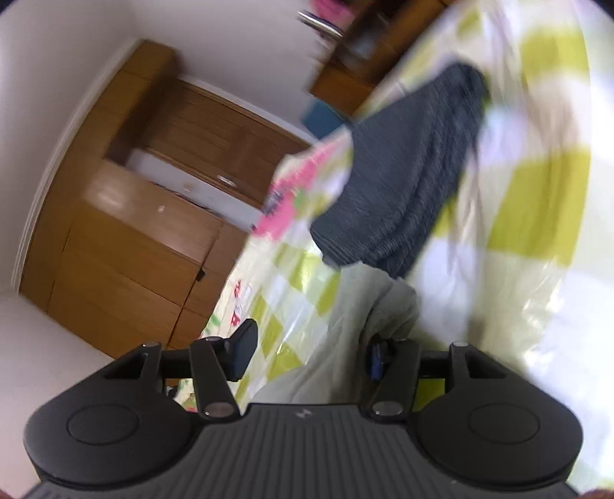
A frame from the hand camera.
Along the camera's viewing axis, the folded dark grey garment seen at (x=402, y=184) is 21 cm out.
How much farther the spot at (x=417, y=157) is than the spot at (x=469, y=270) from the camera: 6 cm.
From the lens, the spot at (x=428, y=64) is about 27 cm away.
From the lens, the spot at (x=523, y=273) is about 10 cm away.
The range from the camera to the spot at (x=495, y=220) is 13 cm.
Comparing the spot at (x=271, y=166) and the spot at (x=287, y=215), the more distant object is the spot at (x=271, y=166).
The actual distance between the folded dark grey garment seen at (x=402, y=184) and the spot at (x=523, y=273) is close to 13 cm.
